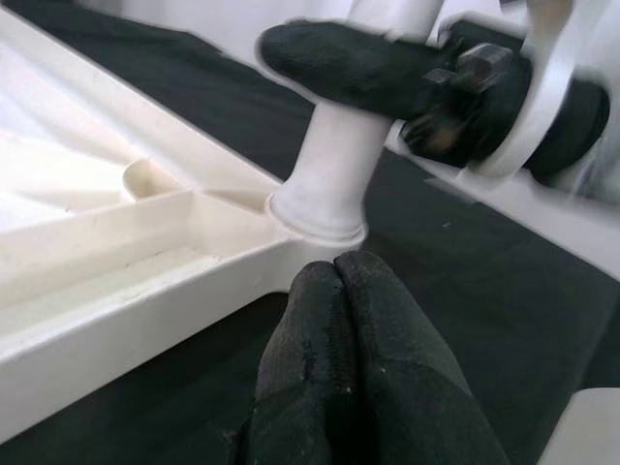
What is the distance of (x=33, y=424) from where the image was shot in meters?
0.130

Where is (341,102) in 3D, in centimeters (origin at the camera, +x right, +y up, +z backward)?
(1.2, 5.3, -15.5)

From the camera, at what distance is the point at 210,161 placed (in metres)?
0.234

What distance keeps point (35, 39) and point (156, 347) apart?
323 millimetres

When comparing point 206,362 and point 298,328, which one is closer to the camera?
point 298,328

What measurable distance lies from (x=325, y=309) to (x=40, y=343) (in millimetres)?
92

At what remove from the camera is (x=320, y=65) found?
0.144 metres

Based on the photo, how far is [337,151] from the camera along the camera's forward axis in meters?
0.177

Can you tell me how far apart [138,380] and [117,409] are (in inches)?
0.53

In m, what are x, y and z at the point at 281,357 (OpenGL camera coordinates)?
(-0.005, -0.019, -0.063)

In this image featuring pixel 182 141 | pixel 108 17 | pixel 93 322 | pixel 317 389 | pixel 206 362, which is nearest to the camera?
pixel 317 389

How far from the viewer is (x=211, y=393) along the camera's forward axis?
6.29 inches

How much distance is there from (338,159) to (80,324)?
11.9cm

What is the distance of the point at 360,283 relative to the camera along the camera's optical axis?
0.250ft

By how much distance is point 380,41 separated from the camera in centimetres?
14.3

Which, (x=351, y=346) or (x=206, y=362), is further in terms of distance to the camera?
(x=206, y=362)

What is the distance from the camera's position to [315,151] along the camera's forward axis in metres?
0.185

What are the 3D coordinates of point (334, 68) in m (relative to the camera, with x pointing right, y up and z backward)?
(0.008, 0.061, -0.143)

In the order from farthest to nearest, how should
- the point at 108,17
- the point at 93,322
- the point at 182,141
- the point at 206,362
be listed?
the point at 108,17 → the point at 182,141 → the point at 206,362 → the point at 93,322

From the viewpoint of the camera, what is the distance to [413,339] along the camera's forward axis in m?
0.063

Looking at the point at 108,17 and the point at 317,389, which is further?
the point at 108,17

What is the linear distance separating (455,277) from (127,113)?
0.273 m
